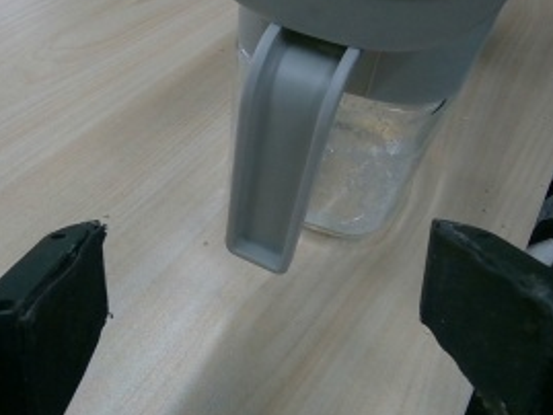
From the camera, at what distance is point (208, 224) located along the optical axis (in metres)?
0.18

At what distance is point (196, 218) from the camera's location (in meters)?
0.18

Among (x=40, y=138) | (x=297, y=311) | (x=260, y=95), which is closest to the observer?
(x=260, y=95)

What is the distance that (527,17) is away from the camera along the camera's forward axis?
13.09 inches

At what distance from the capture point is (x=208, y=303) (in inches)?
6.32

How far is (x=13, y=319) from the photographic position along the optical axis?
2.42 inches

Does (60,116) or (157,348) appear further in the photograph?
(60,116)

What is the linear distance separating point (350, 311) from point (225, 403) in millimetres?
56

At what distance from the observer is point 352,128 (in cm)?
14.2

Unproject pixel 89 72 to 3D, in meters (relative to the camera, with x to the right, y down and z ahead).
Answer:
(-0.103, -0.074, 0.236)

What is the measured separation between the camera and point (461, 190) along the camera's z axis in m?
0.21

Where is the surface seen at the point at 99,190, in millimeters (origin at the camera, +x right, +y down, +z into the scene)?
(-77, -8, 187)

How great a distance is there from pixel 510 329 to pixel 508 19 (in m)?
0.32

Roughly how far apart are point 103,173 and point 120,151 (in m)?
0.01

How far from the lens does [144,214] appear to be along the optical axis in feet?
0.60

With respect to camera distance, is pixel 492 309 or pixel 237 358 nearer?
pixel 492 309

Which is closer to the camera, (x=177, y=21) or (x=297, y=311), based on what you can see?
(x=297, y=311)

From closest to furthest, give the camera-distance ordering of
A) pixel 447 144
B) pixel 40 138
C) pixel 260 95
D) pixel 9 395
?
pixel 9 395 → pixel 260 95 → pixel 40 138 → pixel 447 144

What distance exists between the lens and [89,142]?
0.20 meters

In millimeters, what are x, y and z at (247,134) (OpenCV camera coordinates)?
(-8, -19, 115)

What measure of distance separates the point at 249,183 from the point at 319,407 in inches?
2.96

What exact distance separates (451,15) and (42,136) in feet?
0.59

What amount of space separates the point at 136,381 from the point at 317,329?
0.06 metres
